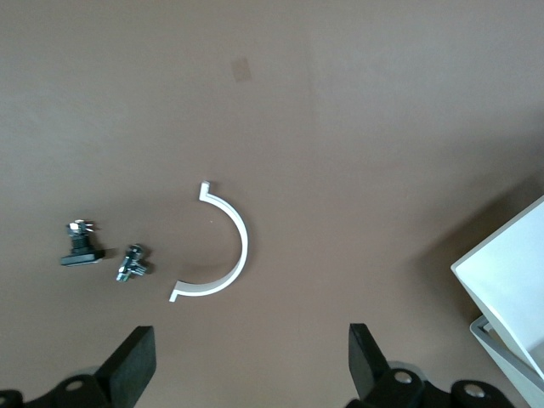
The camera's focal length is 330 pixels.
[request] Is pixel column 183, row 83 in front of pixel column 352, row 318, as seen from the camera? Write 1 for yes and 0 for no.
[reply] 1
[request] Please verify whether the lens is less than 10 inches from pixel column 304, row 145. Write 1 for yes and 0 for no.
[reply] 0
[request] How do pixel column 453, row 344 and pixel column 314, row 45 compare, which is closer to the camera?
[reply] Pixel column 314, row 45, I think.
[request] Would you say pixel column 484, row 171 lies more than 40 inches from where the camera is? Write 1 for yes and 0 for no.
[reply] 0
[request] So how far away from us is pixel column 354, row 183 in this picture?
[reply] I'd estimate 20.1 inches.
